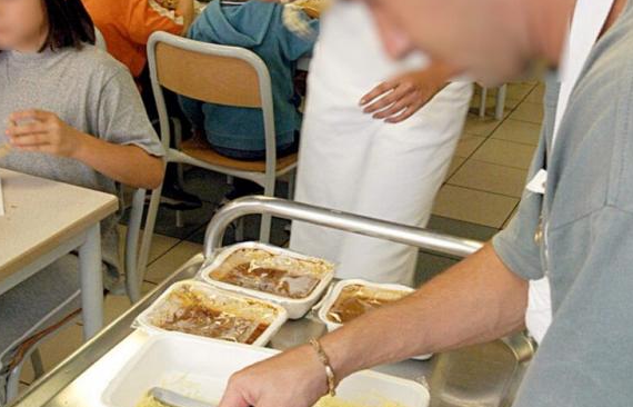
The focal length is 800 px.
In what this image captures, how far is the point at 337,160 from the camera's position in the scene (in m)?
1.59

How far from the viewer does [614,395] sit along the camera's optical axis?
413mm

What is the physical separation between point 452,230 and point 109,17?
1353 millimetres

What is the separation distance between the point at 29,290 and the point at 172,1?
5.64ft

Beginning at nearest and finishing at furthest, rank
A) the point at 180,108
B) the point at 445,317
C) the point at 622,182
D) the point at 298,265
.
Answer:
the point at 622,182, the point at 445,317, the point at 298,265, the point at 180,108

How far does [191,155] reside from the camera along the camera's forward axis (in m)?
2.35

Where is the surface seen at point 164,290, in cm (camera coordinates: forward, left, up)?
(111, 21, -12)

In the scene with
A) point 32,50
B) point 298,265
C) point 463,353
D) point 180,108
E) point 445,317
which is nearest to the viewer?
point 445,317

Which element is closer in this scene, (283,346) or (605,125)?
(605,125)

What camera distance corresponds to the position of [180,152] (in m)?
2.34

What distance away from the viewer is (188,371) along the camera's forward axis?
3.16ft

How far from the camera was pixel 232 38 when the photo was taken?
2157 millimetres

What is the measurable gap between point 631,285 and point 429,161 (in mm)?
1178

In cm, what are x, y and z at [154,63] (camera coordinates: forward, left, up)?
(217, 44, 38)

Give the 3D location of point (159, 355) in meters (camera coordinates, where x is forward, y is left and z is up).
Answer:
(0.96, 0.19, -0.18)

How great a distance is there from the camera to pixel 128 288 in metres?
1.87

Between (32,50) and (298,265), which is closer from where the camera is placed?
(298,265)

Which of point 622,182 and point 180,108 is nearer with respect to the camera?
point 622,182

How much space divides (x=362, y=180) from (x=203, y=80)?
67 centimetres

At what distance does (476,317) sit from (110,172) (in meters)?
0.91

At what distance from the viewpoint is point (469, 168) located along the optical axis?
11.3 ft

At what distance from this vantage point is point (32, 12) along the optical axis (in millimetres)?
1521

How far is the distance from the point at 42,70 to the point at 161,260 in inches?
41.2
